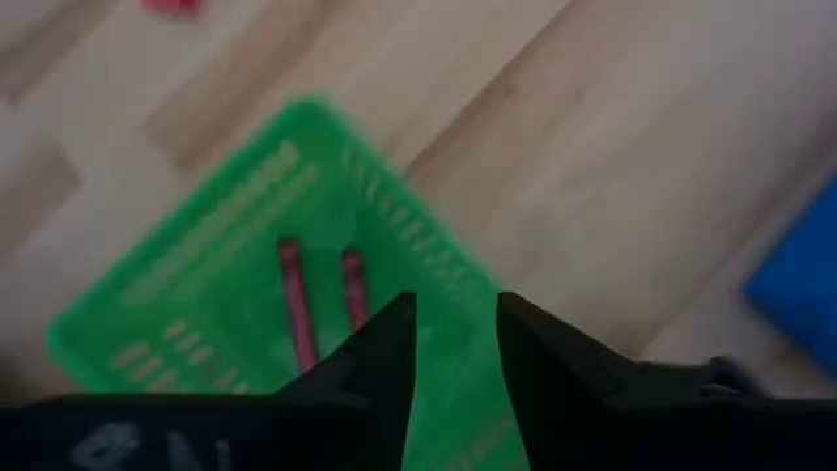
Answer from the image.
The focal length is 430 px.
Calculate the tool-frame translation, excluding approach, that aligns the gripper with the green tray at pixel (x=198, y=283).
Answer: Go 10.6 cm left and 2.4 cm down.
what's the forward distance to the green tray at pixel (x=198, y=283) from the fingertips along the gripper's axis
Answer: 6.7 cm ahead.
